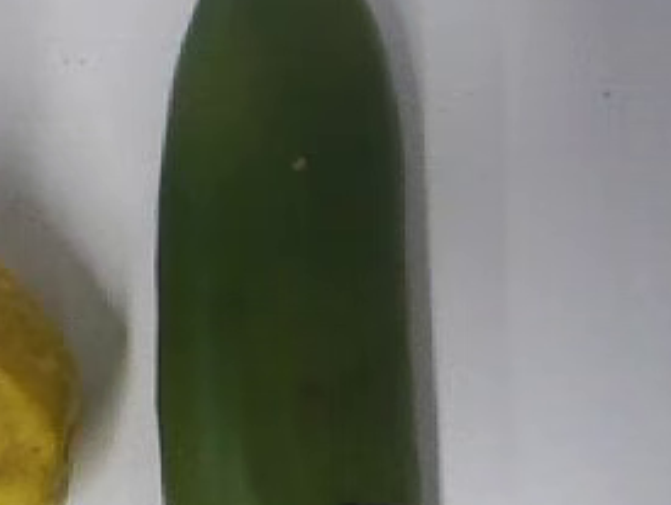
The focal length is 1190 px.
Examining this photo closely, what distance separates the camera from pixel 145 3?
0.252 meters

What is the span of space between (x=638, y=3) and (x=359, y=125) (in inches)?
2.44

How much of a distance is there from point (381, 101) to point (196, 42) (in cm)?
3.5

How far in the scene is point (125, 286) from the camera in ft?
0.818

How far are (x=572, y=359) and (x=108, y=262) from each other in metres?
0.095

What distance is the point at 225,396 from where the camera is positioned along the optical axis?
201 millimetres

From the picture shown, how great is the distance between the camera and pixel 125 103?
25.1 centimetres

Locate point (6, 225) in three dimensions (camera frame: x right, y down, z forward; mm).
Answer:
(-71, -6, 254)

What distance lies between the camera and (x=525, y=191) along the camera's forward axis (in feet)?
0.782

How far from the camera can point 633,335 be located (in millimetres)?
234

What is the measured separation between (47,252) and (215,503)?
0.079 metres

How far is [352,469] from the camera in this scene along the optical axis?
7.98 inches

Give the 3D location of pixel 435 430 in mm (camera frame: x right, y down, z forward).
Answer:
(20, 35, 238)

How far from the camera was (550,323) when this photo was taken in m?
0.236
